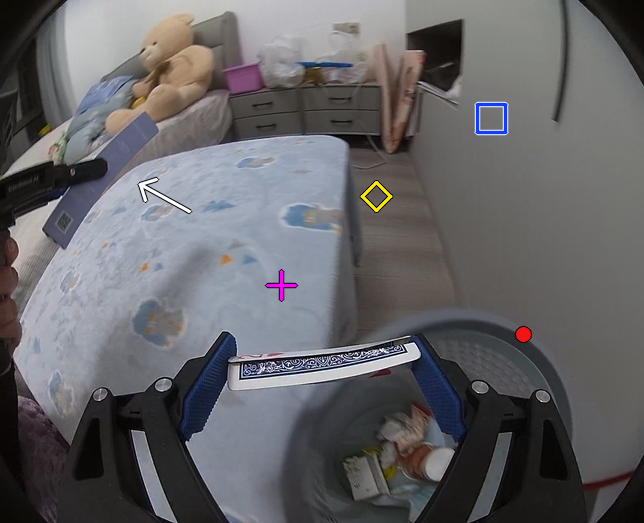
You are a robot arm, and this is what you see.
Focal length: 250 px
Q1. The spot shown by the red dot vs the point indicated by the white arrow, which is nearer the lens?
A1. The spot shown by the red dot

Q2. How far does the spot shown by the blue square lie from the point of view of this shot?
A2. About 0.438 meters

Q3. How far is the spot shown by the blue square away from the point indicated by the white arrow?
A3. About 0.909 meters

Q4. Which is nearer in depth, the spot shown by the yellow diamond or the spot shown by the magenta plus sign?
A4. The spot shown by the magenta plus sign

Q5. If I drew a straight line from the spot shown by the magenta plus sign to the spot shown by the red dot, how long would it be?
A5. About 0.244 meters

